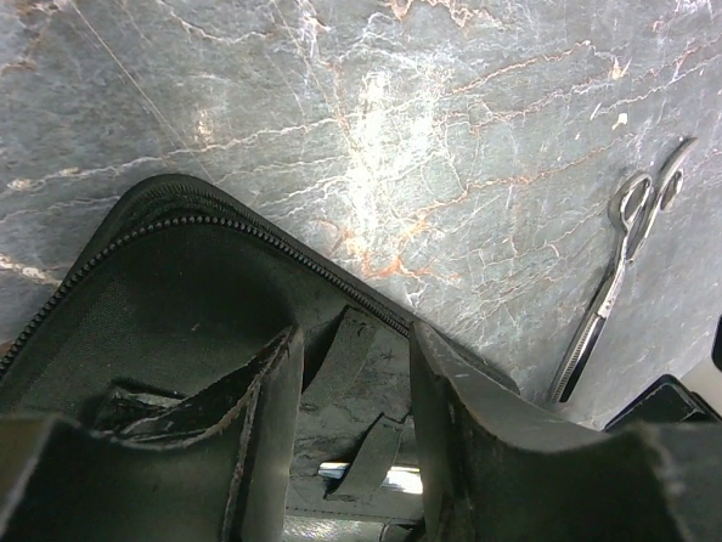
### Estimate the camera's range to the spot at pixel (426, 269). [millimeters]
From the viewpoint of this photo, the spot at pixel (426, 269) is 182mm away.

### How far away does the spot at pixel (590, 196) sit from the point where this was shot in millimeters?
The distance from the camera to the spot at pixel (590, 196) is 226mm.

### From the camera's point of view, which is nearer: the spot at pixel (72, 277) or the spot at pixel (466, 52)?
Checking the spot at pixel (72, 277) against the spot at pixel (466, 52), the one with less depth is the spot at pixel (72, 277).

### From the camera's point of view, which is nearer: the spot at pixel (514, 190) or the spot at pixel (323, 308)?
Depth-wise, of the spot at pixel (514, 190) and the spot at pixel (323, 308), the nearer is the spot at pixel (323, 308).

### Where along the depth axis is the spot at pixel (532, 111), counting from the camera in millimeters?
From the lens, the spot at pixel (532, 111) is about 180mm away.

